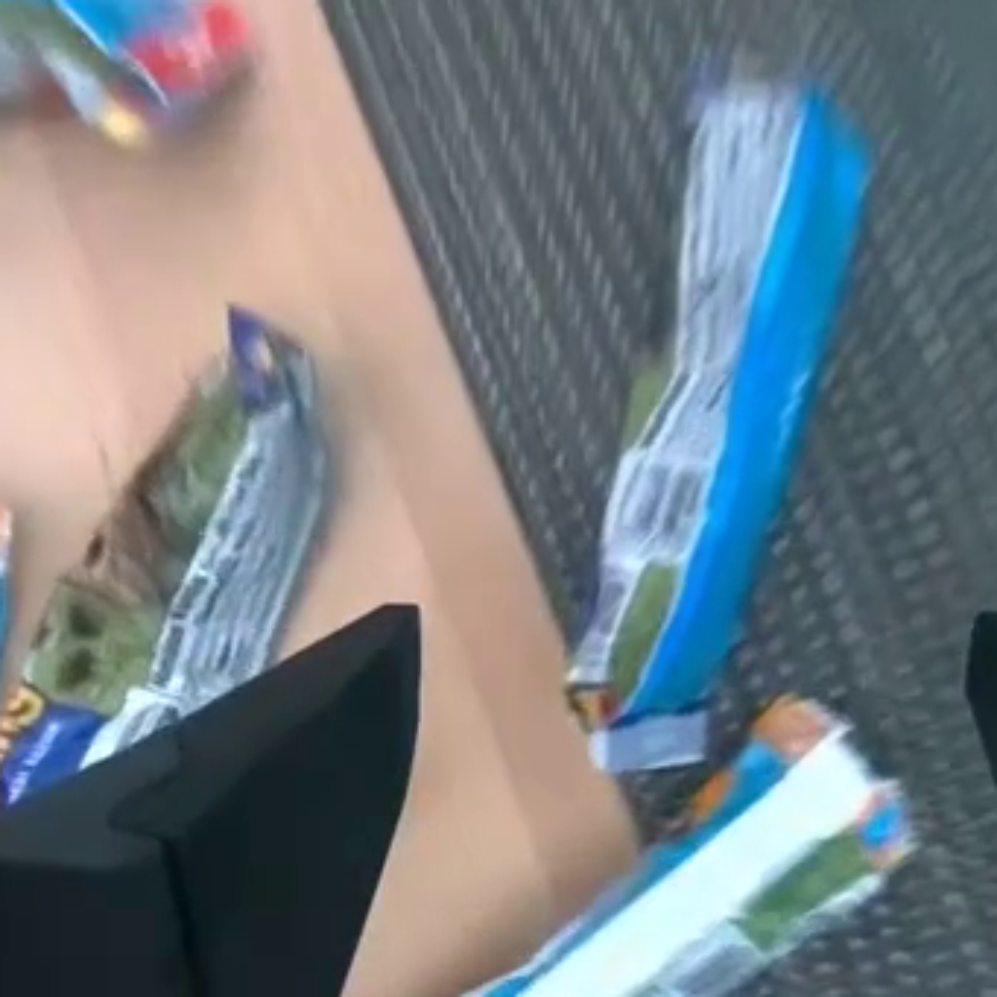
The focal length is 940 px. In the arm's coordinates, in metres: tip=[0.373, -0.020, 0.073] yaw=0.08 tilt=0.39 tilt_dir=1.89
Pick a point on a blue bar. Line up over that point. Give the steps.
Blue bar: pixel (709, 440)
Going straight down, the gripper lands at: (714, 609)
Gap right in the image ≈ -0.001 m
Gap up in the image ≈ 0.029 m
Image right, in the arm's axes = (cos(yaw), sin(yaw)) = (cos(0.08), sin(0.08)) = (0.997, 0.080)
Image up, in the arm's axes = (-sin(yaw), cos(yaw)) = (-0.080, 0.997)
Move = gap right × image right + gap up × image up = -0.001 × (0.997, 0.080) + 0.029 × (-0.080, 0.997) = (-0.003, 0.029) m
Goal = tip + move = (0.373, -0.020) + (-0.003, 0.029) = (0.370, 0.009) m
Distance to move = √((-0.003)² + 0.029²) = 0.029 m
Lined up before the move (within 0.02 m)? 0.029 ≥ 0.02, so no
